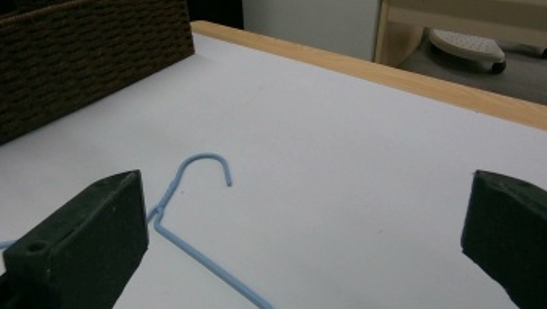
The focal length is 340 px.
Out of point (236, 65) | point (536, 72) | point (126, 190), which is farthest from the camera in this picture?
point (536, 72)

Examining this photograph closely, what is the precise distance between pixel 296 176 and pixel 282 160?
0.089 ft

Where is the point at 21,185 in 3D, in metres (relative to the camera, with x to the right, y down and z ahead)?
(-0.254, 0.032, 0.341)

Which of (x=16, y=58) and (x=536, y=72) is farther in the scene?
(x=536, y=72)

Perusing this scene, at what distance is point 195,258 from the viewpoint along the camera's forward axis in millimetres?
263

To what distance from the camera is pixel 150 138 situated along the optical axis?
38.9 centimetres

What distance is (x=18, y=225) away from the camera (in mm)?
300

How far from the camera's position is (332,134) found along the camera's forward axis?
0.376 metres

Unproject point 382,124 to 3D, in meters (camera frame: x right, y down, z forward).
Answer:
(0.122, -0.033, 0.384)

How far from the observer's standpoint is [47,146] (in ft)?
1.280

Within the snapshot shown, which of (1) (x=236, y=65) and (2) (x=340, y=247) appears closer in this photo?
(2) (x=340, y=247)

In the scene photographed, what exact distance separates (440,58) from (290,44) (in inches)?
56.41

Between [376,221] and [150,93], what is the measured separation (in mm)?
347

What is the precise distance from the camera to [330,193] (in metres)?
0.307

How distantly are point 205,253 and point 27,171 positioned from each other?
23.3 cm

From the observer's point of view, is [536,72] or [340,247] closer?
[340,247]

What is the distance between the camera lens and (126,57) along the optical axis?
1.550ft

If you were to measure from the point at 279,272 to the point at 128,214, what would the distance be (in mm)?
187

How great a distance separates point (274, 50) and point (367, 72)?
0.170 m

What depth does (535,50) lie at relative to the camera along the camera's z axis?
1.750 m

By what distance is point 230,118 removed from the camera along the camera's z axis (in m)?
0.411

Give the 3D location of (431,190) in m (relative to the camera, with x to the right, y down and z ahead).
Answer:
(0.141, 0.032, 0.304)

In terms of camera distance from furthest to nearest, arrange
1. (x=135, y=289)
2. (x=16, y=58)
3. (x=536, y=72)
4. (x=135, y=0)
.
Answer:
(x=536, y=72) > (x=135, y=0) > (x=16, y=58) > (x=135, y=289)
